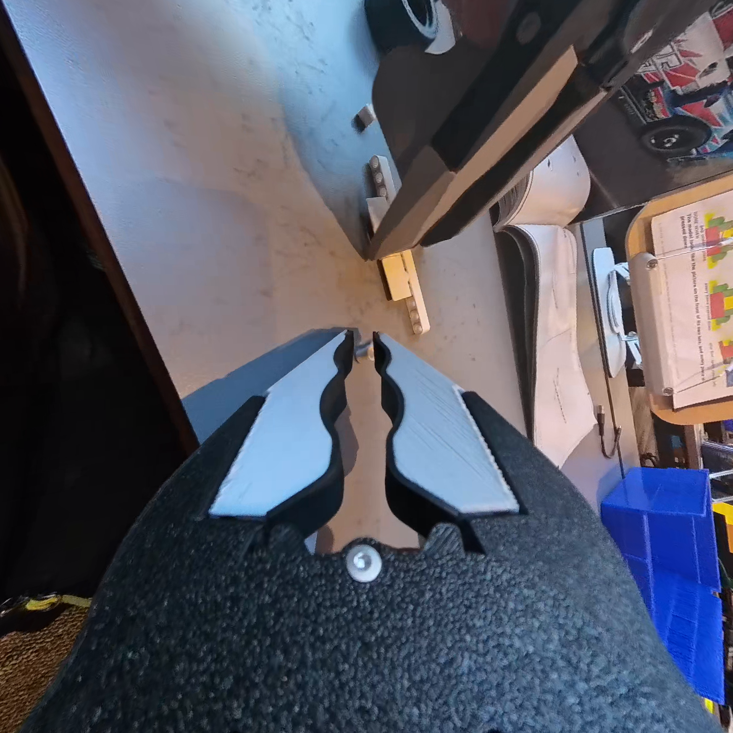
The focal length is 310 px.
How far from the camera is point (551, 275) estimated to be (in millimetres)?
323

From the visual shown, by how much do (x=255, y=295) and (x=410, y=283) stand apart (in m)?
0.093

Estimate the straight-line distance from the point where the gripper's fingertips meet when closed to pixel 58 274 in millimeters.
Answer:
160

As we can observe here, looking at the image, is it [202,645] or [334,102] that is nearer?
[202,645]

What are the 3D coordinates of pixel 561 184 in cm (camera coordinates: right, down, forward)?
(18.6, -17.4, 29.4)

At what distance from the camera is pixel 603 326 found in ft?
1.704

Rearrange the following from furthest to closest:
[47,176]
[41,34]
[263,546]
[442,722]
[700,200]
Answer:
1. [700,200]
2. [47,176]
3. [41,34]
4. [263,546]
5. [442,722]

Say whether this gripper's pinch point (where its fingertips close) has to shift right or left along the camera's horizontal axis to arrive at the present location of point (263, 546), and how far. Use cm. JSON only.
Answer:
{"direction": "left", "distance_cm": 2.0}

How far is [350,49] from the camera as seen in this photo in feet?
0.560

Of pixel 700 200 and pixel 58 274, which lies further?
pixel 700 200

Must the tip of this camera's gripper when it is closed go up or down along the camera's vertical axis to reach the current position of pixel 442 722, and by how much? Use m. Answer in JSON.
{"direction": "down", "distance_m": 0.057}

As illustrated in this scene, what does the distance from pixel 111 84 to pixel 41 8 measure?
0.79 inches

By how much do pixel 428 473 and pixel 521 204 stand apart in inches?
10.57

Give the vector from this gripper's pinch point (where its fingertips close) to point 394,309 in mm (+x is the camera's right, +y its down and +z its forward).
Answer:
(17, -20, 29)

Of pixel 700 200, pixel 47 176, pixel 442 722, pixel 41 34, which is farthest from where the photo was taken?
pixel 700 200

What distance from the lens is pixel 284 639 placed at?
0.142 ft

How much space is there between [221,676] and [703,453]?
7.717 ft

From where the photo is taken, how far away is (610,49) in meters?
0.100

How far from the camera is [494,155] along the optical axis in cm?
11.4

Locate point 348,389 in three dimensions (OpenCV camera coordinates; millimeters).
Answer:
(-9, 12, 155)

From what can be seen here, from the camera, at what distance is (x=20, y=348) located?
141 mm

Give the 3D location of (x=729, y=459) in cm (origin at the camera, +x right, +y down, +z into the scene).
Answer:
(174.8, 44.8, 148.1)

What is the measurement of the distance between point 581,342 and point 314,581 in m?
0.507

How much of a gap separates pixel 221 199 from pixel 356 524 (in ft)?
0.511

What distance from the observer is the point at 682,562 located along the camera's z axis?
1.856ft

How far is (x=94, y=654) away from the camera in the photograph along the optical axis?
0.146 ft

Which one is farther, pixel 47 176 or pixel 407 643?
pixel 47 176
